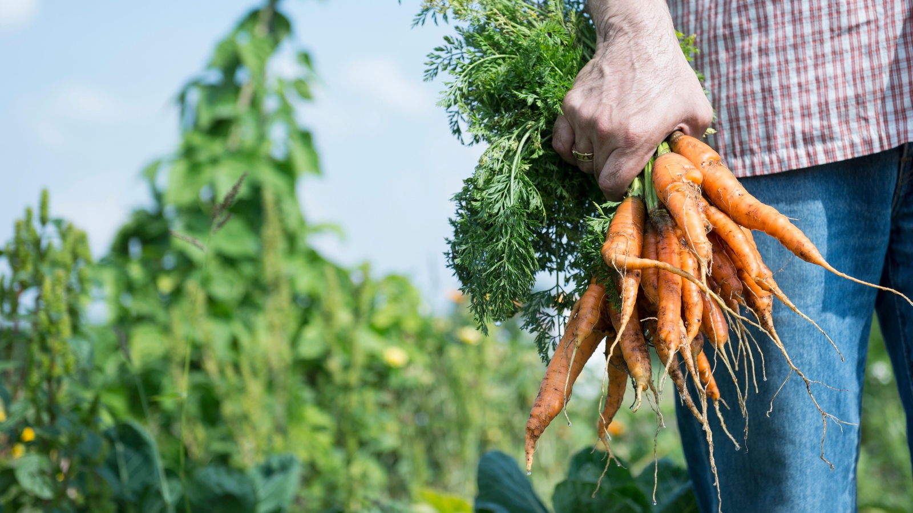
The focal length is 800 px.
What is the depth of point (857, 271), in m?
0.668
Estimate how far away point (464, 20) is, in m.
0.720
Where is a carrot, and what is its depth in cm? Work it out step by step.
Position in the image: (625, 247)
Opposite edges: (629, 196), (638, 395)
Span in the image = √((638 - 629)² + (395 - 196)²) = 199 px
True span ≈ 15.0 cm
Distance from the camera = focal length × true span / span in the image = 800 × 15.0 / 199 = 60.3 cm
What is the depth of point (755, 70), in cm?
66.2
